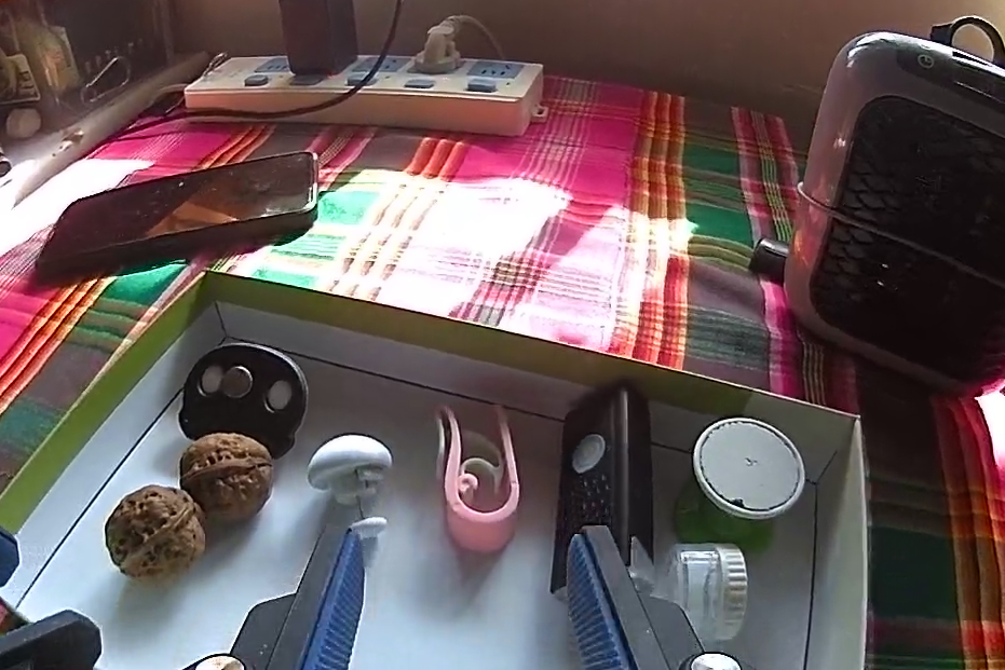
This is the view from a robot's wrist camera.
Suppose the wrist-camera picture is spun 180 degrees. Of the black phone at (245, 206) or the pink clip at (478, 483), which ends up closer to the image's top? The pink clip.
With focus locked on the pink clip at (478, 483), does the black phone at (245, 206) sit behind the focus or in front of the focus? Behind the focus.
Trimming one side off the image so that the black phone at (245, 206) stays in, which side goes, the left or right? Right.
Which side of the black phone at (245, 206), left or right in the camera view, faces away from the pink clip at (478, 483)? Left.
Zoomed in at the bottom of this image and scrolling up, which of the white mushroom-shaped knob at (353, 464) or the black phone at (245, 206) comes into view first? The white mushroom-shaped knob.
